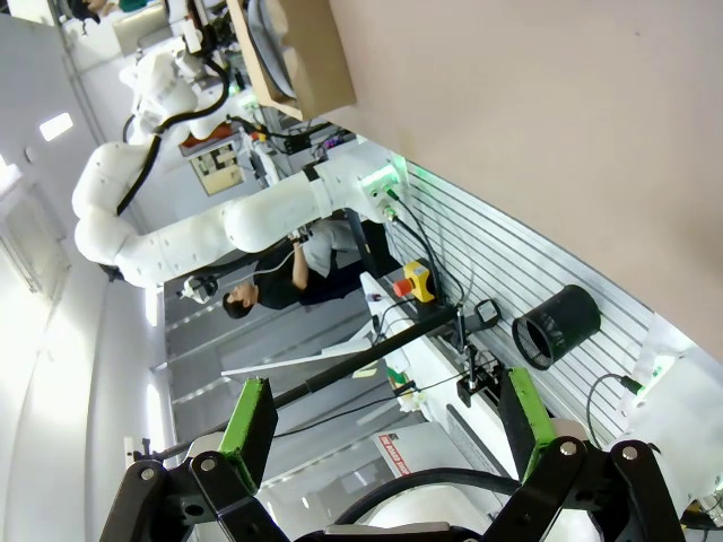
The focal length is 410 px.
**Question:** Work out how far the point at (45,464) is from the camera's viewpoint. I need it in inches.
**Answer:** 64.6 inches from the camera.

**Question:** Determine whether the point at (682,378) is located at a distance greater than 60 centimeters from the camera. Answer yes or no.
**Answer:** no

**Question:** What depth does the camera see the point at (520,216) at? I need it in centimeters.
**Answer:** Roughly 35.0 centimeters.

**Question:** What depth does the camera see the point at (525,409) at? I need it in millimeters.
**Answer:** Roughly 104 millimeters from the viewpoint.

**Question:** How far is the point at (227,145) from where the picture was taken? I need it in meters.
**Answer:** The camera is 2.923 meters from the point at (227,145).

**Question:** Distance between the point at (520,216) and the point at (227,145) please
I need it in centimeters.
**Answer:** About 299.1 centimeters.

